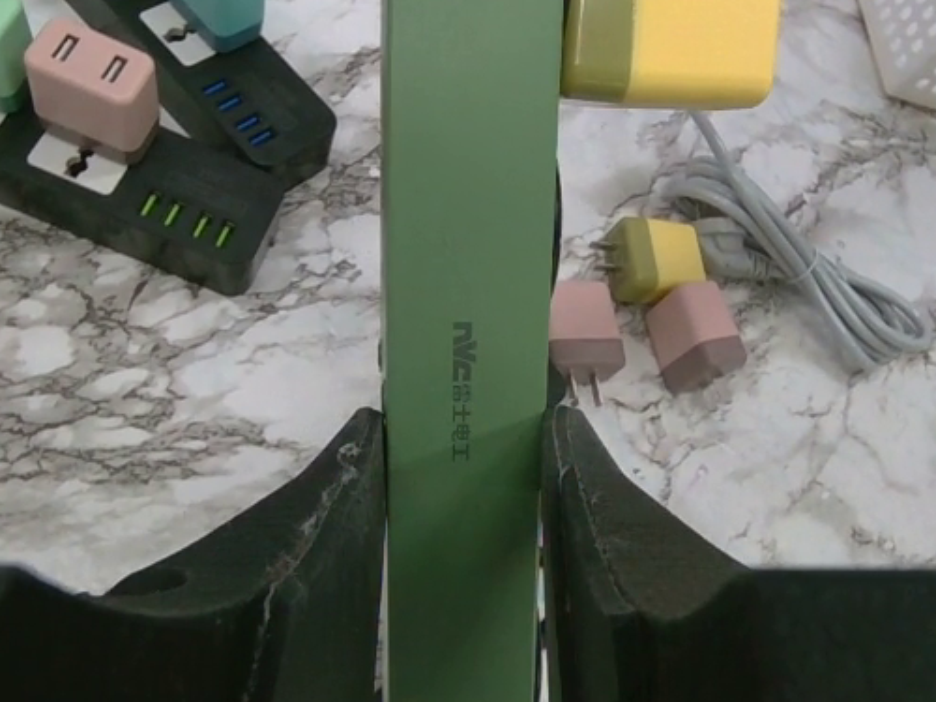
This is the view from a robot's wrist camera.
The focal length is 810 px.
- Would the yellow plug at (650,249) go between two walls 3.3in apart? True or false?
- True.
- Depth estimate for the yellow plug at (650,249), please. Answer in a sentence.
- The yellow plug at (650,249) sits about 16.5in away.
